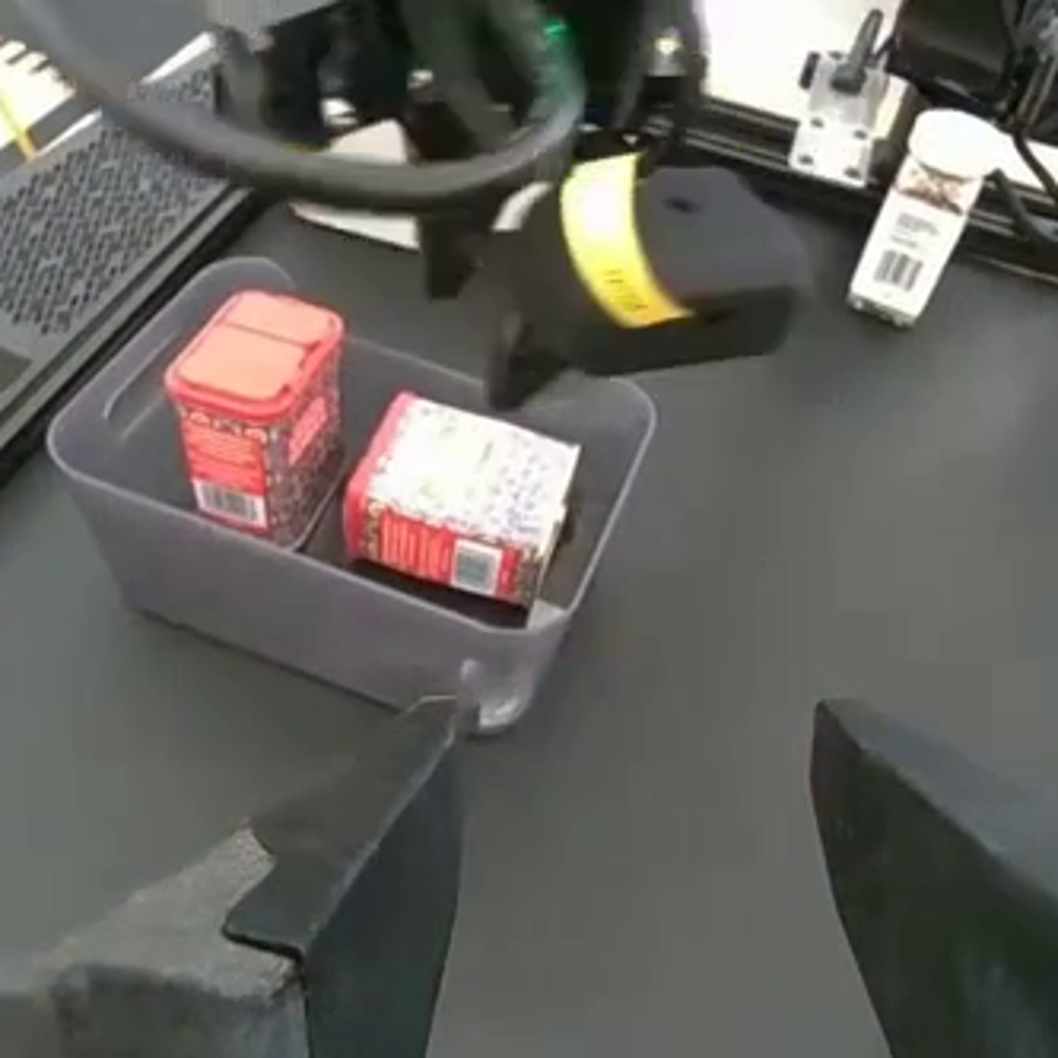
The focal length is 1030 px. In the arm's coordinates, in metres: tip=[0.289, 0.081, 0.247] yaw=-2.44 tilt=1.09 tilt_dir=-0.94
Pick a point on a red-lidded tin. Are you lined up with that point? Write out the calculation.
Red-lidded tin: pixel (255, 366)
Where the gripper would land if lowered vertically: below the image
Offset right in the image ~ -0.097 m
Offset up in the image ~ 0.256 m
Image right, in the arm's axes = (cos(yaw), sin(yaw)) = (cos(-2.44), sin(-2.44)) = (-0.764, -0.645)
Image up, in the arm's axes = (-sin(yaw), cos(yaw)) = (0.645, -0.764)
Move = offset right * image right + offset up * image up = -0.097 * (-0.764, -0.645) + 0.256 * (0.645, -0.764) = (0.239, -0.133) m
New position = tip + move = (0.289, 0.081) + (0.239, -0.133) = (0.528, -0.052) m
Length of the move = sqrt(0.239**2 + (-0.133)**2) = 0.274 m
Lined up (within 0.02 m)? 0.274 >= 0.02, so no
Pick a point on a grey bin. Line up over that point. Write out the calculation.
Grey bin: pixel (401, 640)
Where the gripper would land if lowered vertically: below the image
Offset right in the image ~ -0.034 m
Offset up in the image ~ 0.172 m
Image right, in the arm's axes = (cos(yaw), sin(yaw)) = (cos(-2.44), sin(-2.44)) = (-0.764, -0.645)
Image up, in the arm's axes = (-sin(yaw), cos(yaw)) = (0.645, -0.764)
Move = offset right * image right + offset up * image up = -0.034 * (-0.764, -0.645) + 0.172 * (0.645, -0.764) = (0.137, -0.109) m
New position = tip + move = (0.289, 0.081) + (0.137, -0.109) = (0.426, -0.028) m
Length of the move = sqrt(0.137**2 + (-0.109)**2) = 0.175 m
Already lined up (within 0.02 m)? 0.175 >= 0.02, so no
